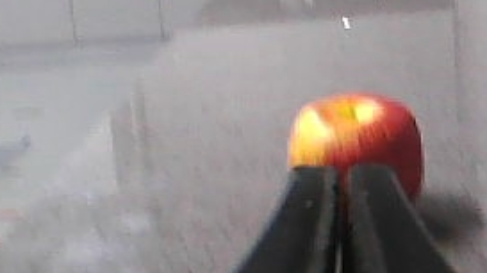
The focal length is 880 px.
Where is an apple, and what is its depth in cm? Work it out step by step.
Location: (359, 136)
Opposite edges: (293, 123), (423, 152)
Span in pixels = √((423 − 293)² + (152 − 123)²) = 133 px
Real span ≈ 7.0 cm
Distance from the camera = focal length × real span / span in pixels = 880 × 7.0 / 133 = 46.3 cm
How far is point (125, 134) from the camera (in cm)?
64.6
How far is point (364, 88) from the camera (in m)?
0.711
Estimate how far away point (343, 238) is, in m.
0.100
